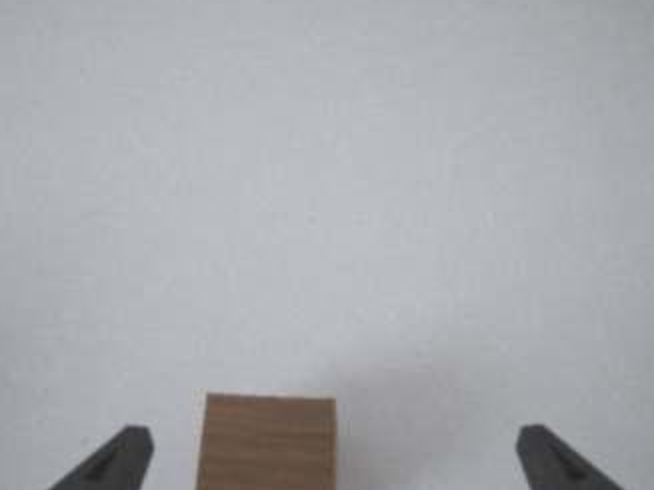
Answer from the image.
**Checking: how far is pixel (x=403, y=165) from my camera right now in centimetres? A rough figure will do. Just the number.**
22

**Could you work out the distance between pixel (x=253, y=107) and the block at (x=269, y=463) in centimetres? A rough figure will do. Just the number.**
19

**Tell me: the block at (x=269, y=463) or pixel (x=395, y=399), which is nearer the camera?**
block at (x=269, y=463)

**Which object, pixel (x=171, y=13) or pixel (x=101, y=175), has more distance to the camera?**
pixel (x=171, y=13)

